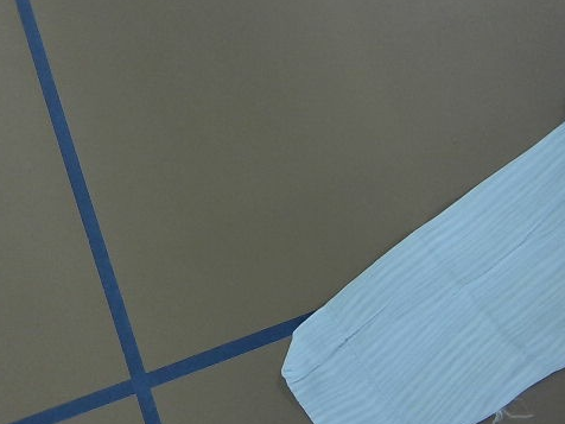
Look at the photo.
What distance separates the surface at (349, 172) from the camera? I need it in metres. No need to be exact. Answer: around 0.38 meters
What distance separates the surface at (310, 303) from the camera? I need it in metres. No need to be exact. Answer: around 0.37 meters
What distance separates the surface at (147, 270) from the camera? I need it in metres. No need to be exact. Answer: around 0.37 meters
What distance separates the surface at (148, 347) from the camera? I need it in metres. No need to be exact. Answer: around 0.37 meters
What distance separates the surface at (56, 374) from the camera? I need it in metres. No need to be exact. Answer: around 0.36 meters
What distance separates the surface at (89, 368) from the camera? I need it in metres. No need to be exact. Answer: around 0.36 meters
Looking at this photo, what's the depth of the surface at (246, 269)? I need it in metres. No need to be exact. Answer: around 0.37 meters
